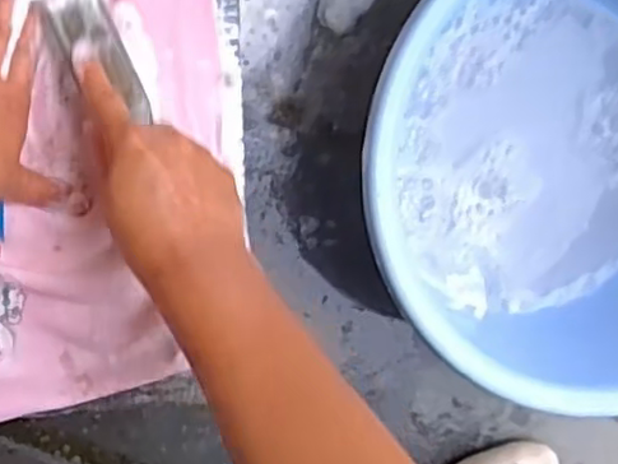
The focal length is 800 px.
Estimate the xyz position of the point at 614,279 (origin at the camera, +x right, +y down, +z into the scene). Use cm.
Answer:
(24.5, 3.5, 74.4)

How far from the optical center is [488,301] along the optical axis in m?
0.704

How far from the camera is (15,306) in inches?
19.99

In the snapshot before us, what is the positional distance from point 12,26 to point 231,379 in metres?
0.268

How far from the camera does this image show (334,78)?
65.5 cm

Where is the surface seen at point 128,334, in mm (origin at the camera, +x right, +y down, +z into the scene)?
(-122, 68, 527)

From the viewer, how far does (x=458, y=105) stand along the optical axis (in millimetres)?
675

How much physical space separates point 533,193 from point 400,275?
0.632 ft

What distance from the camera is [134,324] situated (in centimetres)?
52.8

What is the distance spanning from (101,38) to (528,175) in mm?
384

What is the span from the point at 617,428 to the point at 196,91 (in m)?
0.507

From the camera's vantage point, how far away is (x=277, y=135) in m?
0.646

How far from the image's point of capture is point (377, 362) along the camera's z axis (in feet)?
2.310

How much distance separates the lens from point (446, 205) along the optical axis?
2.255 feet

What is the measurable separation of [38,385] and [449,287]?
33.6 centimetres

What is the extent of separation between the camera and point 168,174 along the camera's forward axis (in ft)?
1.442

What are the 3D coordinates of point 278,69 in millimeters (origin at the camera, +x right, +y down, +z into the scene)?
(-27, -131, 636)
